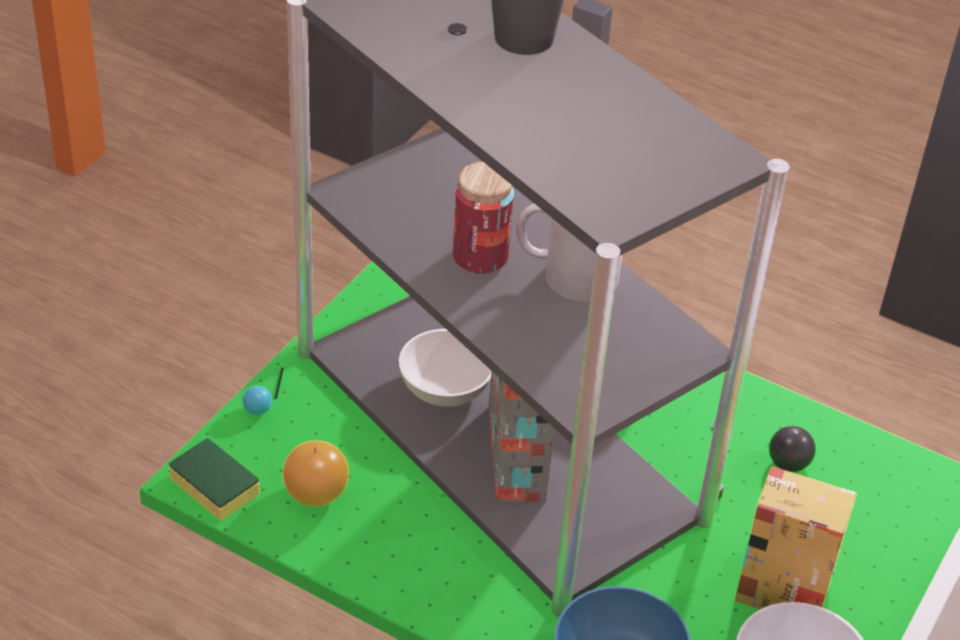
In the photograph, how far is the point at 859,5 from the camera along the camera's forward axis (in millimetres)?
4167

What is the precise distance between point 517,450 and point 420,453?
6.26 inches

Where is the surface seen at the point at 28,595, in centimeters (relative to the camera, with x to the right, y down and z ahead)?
(-71.7, 43.8, 275.4)

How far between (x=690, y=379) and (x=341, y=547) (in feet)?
1.501

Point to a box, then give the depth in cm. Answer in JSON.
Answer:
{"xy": [793, 541], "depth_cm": 186.3}

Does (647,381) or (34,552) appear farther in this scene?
(34,552)

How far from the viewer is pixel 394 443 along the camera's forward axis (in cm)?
211.3

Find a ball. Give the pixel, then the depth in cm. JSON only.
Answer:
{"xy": [792, 448], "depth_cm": 207.3}

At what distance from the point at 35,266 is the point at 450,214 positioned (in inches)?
61.01

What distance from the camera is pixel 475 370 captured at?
7.128 ft

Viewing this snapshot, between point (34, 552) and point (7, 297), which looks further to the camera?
point (7, 297)

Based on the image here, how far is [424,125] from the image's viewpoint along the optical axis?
12.218 feet

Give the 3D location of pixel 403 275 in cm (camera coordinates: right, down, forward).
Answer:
(-8.5, -5.0, 193.0)

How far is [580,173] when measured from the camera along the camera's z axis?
1663 mm

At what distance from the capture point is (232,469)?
2.031 metres

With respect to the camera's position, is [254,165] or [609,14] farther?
[254,165]

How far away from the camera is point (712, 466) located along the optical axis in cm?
196.8

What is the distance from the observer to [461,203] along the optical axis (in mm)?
1879

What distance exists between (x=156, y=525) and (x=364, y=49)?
51.50 inches
